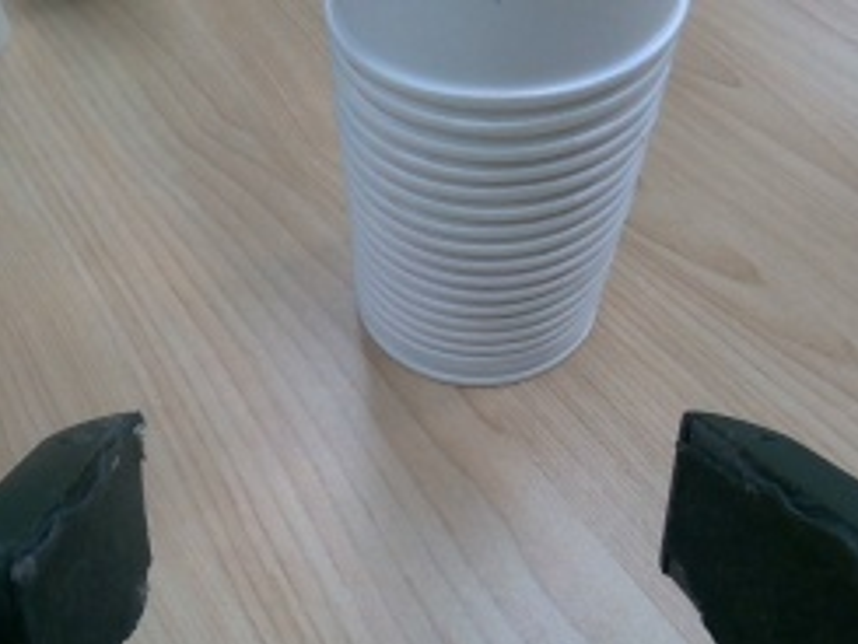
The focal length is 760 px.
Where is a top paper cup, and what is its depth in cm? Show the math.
Position in the image: (513, 54)
Edge pixels: (348, 54), (653, 54)
Apparent size = 653 - 348 = 305 px
Physical size ≈ 5.6 cm
Depth = focal length × physical size / apparent size = 760 × 5.6 / 305 = 14.0 cm
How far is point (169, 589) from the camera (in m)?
0.19
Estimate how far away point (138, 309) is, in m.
0.24
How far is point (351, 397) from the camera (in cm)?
21.9
